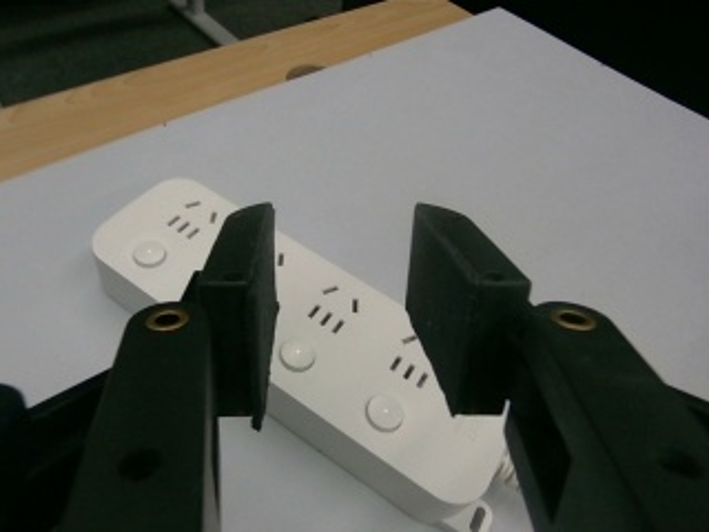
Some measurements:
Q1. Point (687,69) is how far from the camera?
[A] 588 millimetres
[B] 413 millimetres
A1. [A]

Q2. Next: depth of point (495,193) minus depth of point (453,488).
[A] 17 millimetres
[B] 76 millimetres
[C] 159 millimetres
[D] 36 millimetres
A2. [C]

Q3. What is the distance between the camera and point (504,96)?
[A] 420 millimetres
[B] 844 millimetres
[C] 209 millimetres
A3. [A]

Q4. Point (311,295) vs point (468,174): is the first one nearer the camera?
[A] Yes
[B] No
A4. [A]

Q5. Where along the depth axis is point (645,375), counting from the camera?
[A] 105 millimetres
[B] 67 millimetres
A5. [B]

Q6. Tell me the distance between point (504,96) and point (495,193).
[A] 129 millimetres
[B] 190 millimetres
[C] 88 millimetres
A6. [A]

